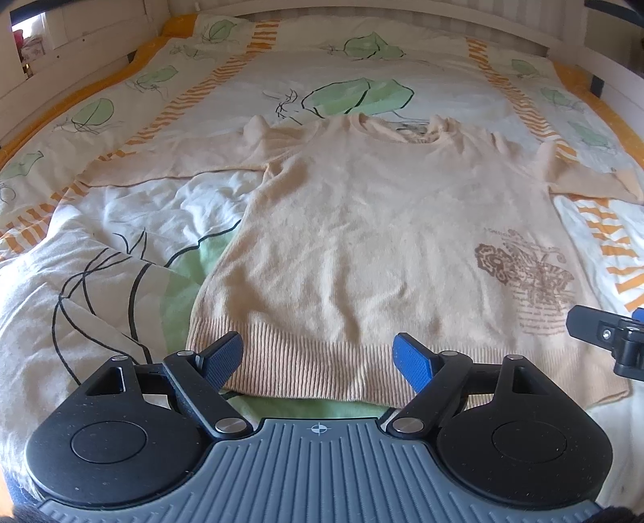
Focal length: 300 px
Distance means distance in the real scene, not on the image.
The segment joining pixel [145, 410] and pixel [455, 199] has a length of 0.351 m.
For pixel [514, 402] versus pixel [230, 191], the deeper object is pixel [230, 191].
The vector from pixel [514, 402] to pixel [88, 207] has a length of 0.512 m.
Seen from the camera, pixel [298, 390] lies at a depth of 0.179 m.
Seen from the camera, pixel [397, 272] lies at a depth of 0.257 m.
